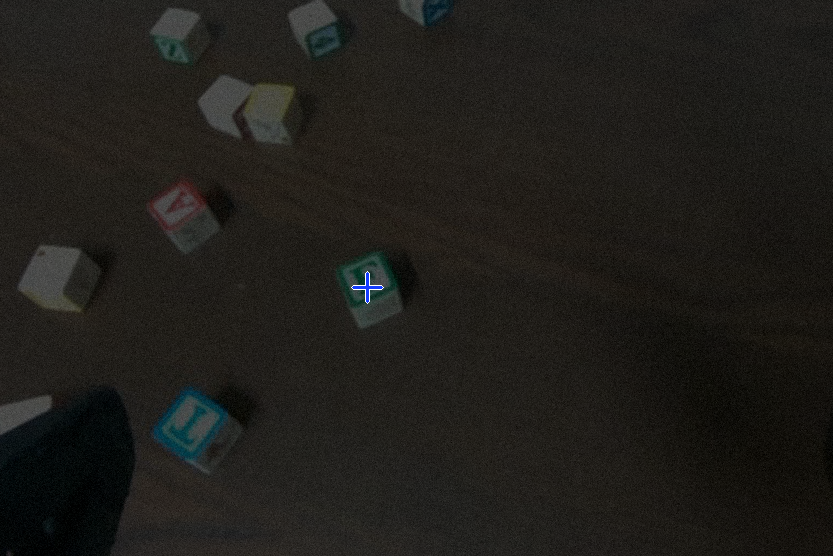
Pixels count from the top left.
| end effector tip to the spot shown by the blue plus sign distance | 0.324 meters |
